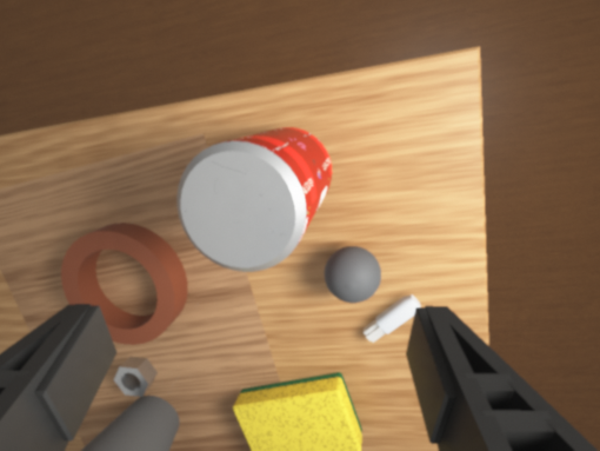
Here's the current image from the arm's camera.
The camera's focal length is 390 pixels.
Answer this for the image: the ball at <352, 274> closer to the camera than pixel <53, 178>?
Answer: Yes.
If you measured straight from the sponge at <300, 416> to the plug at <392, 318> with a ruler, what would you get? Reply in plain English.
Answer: As the crow flies, the sponge at <300, 416> to the plug at <392, 318> is 12.0 cm.
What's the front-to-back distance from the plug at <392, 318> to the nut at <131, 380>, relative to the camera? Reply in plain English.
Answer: The nut at <131, 380> is more remote from the camera than the plug at <392, 318> by 7.9 cm.
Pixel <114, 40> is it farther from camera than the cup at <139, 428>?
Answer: Yes.
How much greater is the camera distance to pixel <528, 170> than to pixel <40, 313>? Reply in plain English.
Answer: The additional distance from the camera to pixel <528, 170>, beyond pixel <40, 313>, is 70.8 cm.
